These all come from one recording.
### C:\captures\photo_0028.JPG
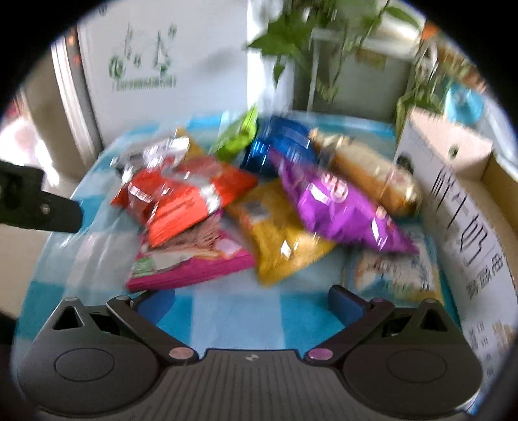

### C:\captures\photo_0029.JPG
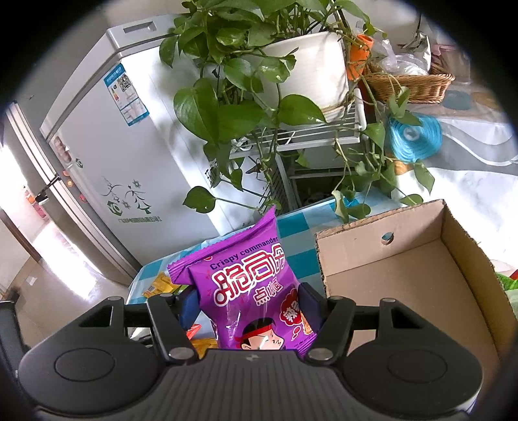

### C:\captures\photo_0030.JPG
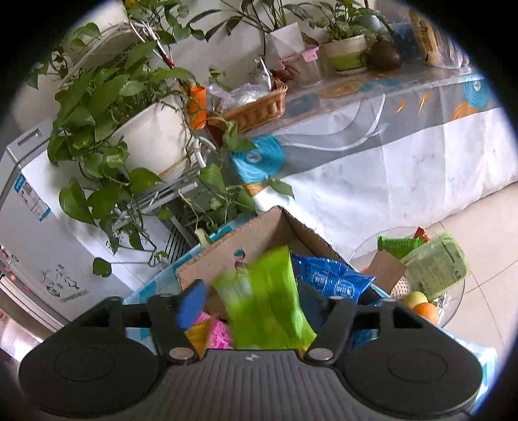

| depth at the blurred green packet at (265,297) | 12.7 centimetres. |
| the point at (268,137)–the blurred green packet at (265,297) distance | 36.8 centimetres. |
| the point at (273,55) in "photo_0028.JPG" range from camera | 25.6 centimetres. |
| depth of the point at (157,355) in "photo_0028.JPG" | 5.4 centimetres. |
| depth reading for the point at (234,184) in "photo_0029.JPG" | 54.2 centimetres. |
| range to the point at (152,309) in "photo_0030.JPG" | 7.8 centimetres. |
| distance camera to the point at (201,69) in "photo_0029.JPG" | 42.4 centimetres. |
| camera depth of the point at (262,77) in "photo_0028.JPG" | 37.9 centimetres. |
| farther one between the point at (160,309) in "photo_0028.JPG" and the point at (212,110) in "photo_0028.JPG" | The point at (212,110) in "photo_0028.JPG". |
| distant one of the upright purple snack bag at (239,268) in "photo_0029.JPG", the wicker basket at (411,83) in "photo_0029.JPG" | The wicker basket. |
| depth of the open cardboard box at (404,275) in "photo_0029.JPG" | 26.1 centimetres. |
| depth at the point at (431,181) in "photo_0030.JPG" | 47.0 centimetres. |
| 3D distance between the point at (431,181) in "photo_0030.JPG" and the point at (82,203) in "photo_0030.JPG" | 74.1 centimetres. |
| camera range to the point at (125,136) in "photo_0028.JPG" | 35.5 centimetres. |
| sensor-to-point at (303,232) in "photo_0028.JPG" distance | 16.4 centimetres. |
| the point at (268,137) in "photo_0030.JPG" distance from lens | 43.5 centimetres. |
